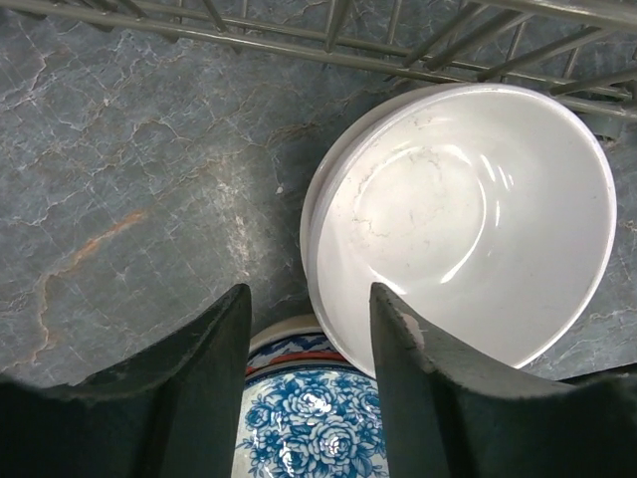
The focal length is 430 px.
Along the tool axis, the white bowl at pixel (464, 209) sits beyond the tool tip by 0.05 m.
The horizontal offset in the image from the tool tip to the white bowl at pixel (464, 209) is 0.07 m right.
